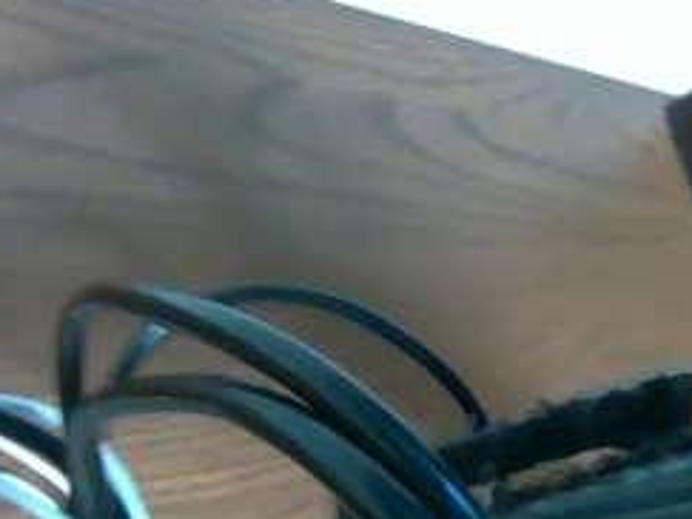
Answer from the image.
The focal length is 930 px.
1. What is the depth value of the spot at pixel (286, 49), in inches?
The camera is separated from the spot at pixel (286, 49) by 21.4 inches.
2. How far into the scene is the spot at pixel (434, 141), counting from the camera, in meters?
Seen from the camera, the spot at pixel (434, 141) lies at a depth of 0.589 meters.
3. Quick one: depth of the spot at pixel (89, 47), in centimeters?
The spot at pixel (89, 47) has a depth from the camera of 46.0 centimeters.
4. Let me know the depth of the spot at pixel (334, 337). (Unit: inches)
The spot at pixel (334, 337) is at a depth of 18.2 inches.
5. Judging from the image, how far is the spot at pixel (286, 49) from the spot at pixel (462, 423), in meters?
The distance from the spot at pixel (286, 49) to the spot at pixel (462, 423) is 0.226 meters.
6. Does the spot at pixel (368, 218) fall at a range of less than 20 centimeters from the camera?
No.
